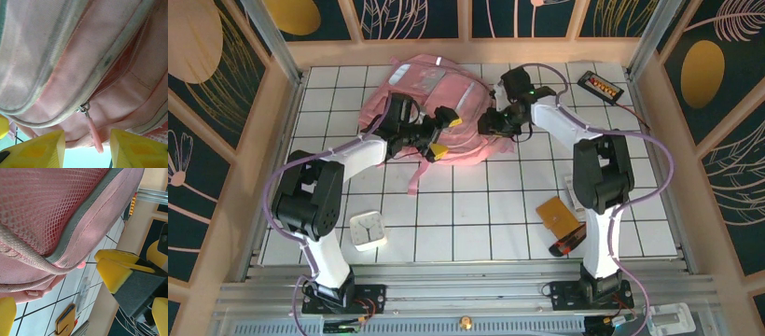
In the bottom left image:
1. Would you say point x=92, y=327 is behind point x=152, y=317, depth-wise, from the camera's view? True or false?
true
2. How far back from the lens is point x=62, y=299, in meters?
The scene depth at point x=62, y=299 is 0.343 m.
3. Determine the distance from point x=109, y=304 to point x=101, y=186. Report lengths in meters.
The distance from point x=109, y=304 to point x=101, y=186 is 0.718 m.
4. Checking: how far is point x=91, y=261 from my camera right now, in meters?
The depth of point x=91, y=261 is 0.434 m.
